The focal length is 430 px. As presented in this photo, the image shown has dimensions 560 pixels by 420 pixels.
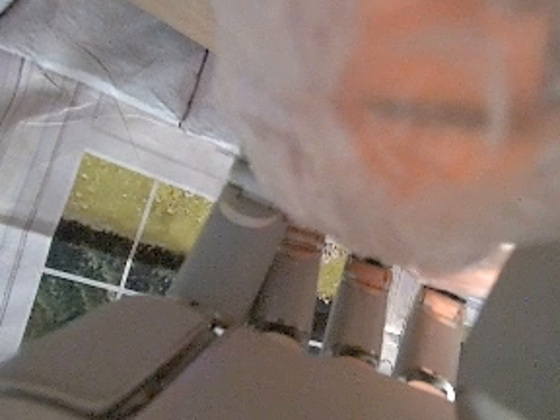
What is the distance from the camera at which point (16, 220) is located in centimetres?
50.8

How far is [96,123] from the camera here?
0.528m

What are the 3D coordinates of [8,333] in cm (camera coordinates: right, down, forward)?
(-27.3, 12.2, 50.8)

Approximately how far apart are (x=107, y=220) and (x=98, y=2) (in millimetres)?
210

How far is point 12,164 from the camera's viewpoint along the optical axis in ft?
1.680

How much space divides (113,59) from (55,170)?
0.125m

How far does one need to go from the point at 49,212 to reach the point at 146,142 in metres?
0.119

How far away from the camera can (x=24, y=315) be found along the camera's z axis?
1.674 feet

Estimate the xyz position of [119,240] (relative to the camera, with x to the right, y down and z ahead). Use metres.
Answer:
(-0.171, 0.034, 0.528)

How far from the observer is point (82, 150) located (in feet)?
1.725

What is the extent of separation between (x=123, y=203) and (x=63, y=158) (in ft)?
0.226

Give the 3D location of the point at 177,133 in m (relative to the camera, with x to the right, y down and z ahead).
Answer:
(-0.110, -0.079, 0.543)

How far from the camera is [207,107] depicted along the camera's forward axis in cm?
54.9

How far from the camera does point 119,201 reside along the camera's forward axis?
1.747 feet

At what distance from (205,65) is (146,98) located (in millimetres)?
74

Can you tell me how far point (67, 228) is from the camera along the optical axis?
0.518 m

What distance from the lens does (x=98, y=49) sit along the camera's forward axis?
1.726 feet

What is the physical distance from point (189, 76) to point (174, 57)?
0.077 ft
